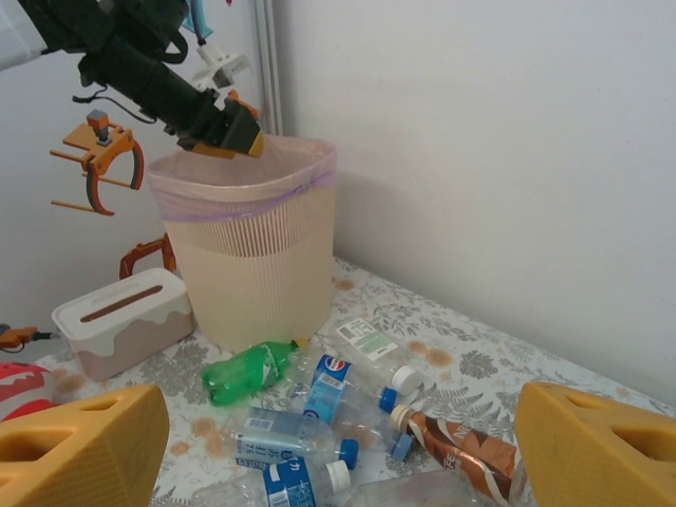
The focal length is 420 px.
(1) Pick the nearer of the bottles located at column 349, row 396 and point column 327, row 18.
1) the bottles located at column 349, row 396
2) point column 327, row 18
Solution: 1
(2) Could you work out the distance between the white box located at column 121, row 317 and the bin located at column 254, row 275?
1) 146 mm
2) 234 mm
3) 57 mm
4) 91 mm
Solution: 2
(3) Depth reading at the bin located at column 254, row 275?
1) 575 mm
2) 370 mm
Solution: 1
(4) From the camera, how far is the white box located at column 121, row 317?
1) 144 mm
2) 635 mm
3) 69 mm
4) 302 mm
Solution: 2
(5) Does point column 551, row 210 sit beyond the 1000 mm mark from the camera?
1) Yes
2) No
Solution: 2
(6) Quick sanity check: point column 356, row 85 more than 500 mm out from the camera?
1) Yes
2) No
Solution: 1
(7) Distance of point column 557, row 91 from the lens?
1) 928 mm
2) 573 mm
Solution: 2
(8) Measure how far point column 431, row 326 and the bottles located at column 349, row 396 are from each other.
1) 260 mm
2) 888 mm
3) 481 mm
4) 141 mm
Solution: 1
